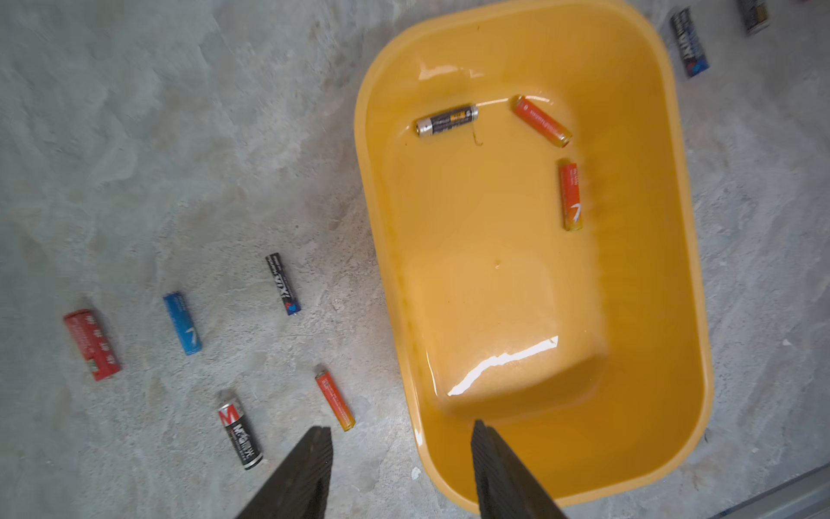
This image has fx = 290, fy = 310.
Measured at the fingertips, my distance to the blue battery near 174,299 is 19 centimetres.
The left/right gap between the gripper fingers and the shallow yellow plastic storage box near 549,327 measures 11 centimetres to the right.
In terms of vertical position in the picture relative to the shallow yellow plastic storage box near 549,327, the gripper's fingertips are further down.
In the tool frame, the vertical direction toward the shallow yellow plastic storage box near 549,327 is down.
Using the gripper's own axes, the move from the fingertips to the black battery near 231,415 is 12 centimetres to the left, 9 centimetres down and 7 centimetres forward.
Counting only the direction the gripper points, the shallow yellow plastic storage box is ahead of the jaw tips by 11 centimetres.
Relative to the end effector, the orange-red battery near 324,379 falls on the left.
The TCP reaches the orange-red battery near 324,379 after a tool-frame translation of 6 centimetres to the left, 7 centimetres down and 9 centimetres forward.
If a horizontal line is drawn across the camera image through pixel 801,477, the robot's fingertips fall above it.
